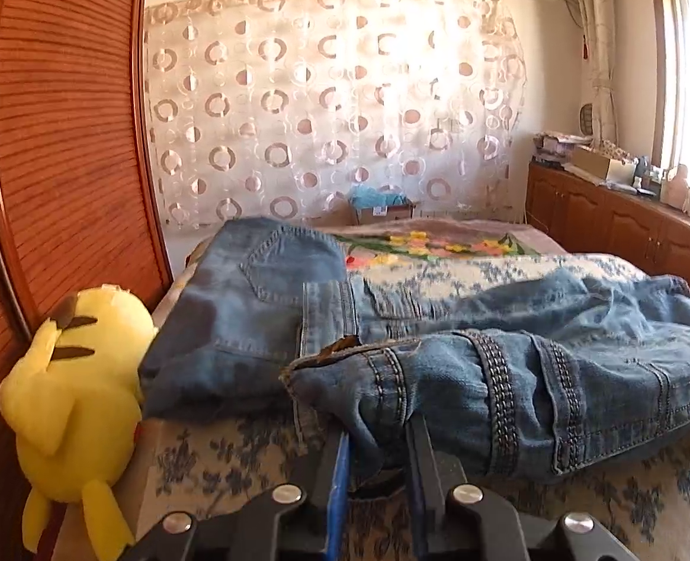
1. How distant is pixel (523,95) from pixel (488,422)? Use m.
2.407
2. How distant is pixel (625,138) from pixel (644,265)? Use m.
0.927
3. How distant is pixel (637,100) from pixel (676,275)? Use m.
1.158
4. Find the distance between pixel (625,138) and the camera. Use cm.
158.0
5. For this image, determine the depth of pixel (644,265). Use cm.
123.6
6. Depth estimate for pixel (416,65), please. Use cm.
180.1
